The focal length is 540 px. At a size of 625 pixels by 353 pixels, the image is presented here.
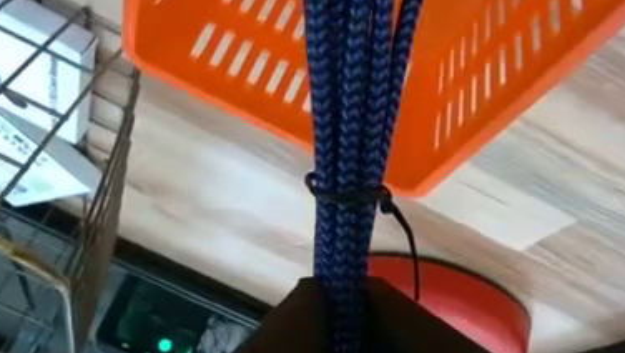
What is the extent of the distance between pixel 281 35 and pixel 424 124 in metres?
0.062

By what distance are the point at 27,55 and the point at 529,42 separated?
0.234m

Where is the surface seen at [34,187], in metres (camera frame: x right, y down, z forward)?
(-0.205, 0.008, 0.390)

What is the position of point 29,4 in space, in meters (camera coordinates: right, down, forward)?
(-0.135, -0.082, 0.255)

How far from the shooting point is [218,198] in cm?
36.1

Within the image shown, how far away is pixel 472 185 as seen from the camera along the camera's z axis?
27.5 cm

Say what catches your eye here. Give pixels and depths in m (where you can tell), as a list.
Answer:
- dark-blue braided cord [348,122]
- orange basket [494,55]: 0.172 m

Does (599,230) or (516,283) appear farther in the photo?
(516,283)

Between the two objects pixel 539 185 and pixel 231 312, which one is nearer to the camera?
pixel 539 185

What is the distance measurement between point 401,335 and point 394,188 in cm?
12.3

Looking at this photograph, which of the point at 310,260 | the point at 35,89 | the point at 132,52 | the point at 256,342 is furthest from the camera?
the point at 310,260

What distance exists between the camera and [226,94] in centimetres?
19.0

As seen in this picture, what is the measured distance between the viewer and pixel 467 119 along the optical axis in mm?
175

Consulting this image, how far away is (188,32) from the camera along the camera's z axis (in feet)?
0.623

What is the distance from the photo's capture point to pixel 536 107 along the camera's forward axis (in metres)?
0.224

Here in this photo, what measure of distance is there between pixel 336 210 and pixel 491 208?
8.28 inches

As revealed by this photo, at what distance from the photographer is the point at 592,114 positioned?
0.714 ft

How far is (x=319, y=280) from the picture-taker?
9.9 cm
